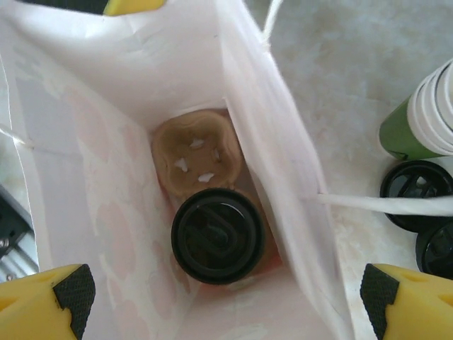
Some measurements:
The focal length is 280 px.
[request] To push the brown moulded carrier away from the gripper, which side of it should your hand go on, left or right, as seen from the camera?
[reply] Right.
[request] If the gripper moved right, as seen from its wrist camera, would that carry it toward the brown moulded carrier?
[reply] No.
